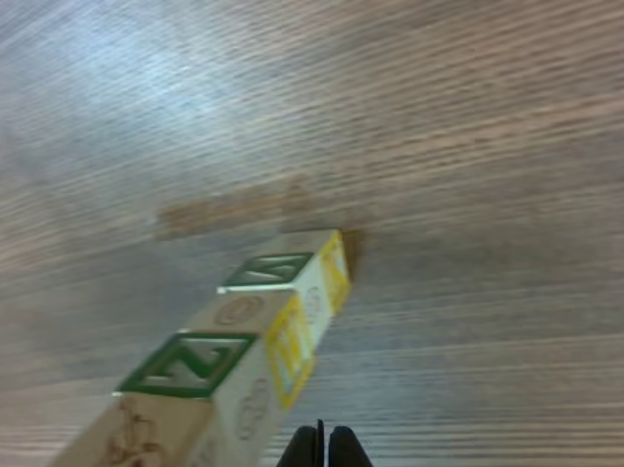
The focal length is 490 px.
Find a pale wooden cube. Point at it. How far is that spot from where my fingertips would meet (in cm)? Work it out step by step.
Where the fingertips would meet: pixel (324, 449), depth ≈ 9.5 cm
Pale wooden cube: pixel (297, 264), depth ≈ 18.5 cm
Ahead = object depth − fingertip depth = 18.5 − 9.5 = 9.0 cm
Right of the fingertips ≈ -1.0 cm
Down from the fingertips ≈ -3.7 cm
Straight-line distance = √(ahead² + right² + down²) = √(9.0² + (-1.0)² + (-3.7)²) = 9.8 cm
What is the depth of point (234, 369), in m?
0.125
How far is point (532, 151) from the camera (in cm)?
18.3
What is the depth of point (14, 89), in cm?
24.2
